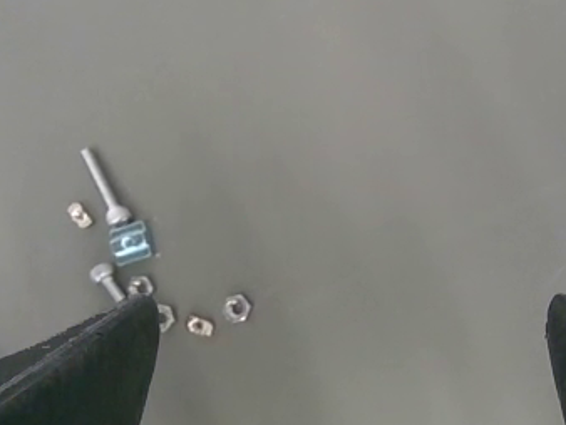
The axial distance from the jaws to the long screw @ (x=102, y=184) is 16.1 centimetres.
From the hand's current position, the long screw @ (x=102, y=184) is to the left.
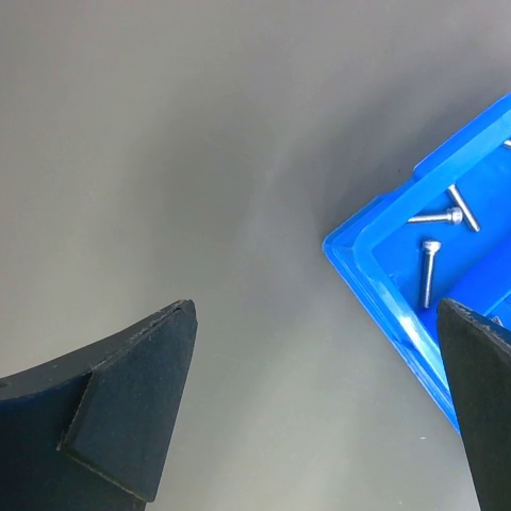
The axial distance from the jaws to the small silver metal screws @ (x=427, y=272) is 9.8 centimetres.
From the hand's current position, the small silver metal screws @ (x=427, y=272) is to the right.
